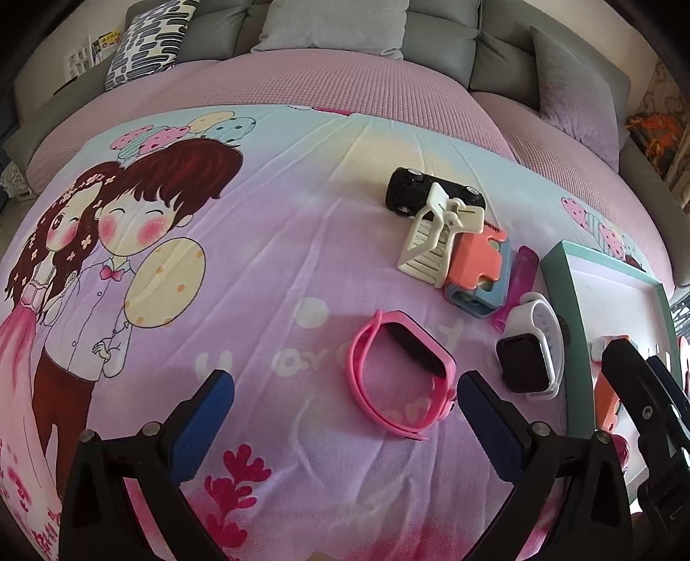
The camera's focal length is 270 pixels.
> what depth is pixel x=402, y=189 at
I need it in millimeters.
Roughly 166mm
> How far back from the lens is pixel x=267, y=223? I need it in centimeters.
Roughly 16.2cm
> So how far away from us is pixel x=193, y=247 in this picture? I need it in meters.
Roughly 0.150m
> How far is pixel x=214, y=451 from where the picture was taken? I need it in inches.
Roughly 4.0in
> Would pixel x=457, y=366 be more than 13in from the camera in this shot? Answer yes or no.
No
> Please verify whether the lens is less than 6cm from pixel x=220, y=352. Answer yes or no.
No
